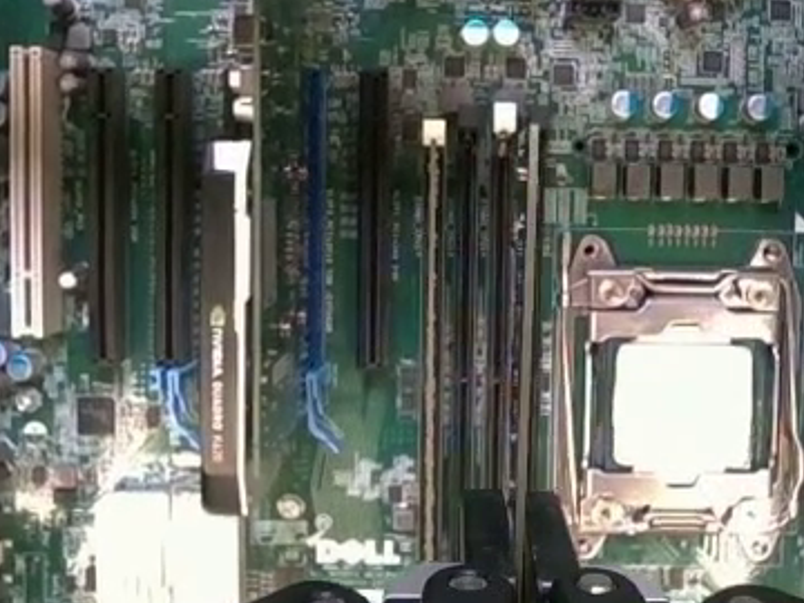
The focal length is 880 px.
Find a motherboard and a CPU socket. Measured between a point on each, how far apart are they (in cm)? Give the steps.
Motherboard: pixel (336, 233), depth ≈ 27.3 cm
CPU socket: pixel (677, 394), depth ≈ 27.0 cm
Difference in the image plane ≈ 11.6 cm
Depth difference = 27.3 − 27.0 = 0.3 cm
Total distance = √(difference in the image plane² + depth difference²) = √(11.6² + 0.3²) = 11.6 cm
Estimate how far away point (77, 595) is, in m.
0.277
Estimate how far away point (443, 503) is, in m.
0.274
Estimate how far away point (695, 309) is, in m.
0.270
